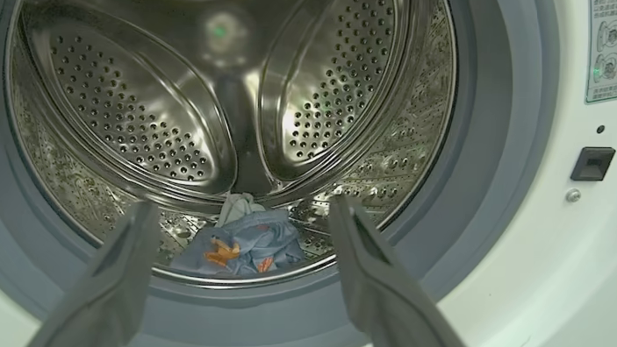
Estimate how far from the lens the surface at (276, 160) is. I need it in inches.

25.8 inches

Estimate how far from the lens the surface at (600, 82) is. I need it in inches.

10.0 inches

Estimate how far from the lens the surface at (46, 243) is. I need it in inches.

10.4 inches

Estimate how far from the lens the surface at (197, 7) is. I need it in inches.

20.1 inches

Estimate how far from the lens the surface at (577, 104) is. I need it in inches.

10.1 inches

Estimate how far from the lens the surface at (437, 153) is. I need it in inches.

13.0 inches

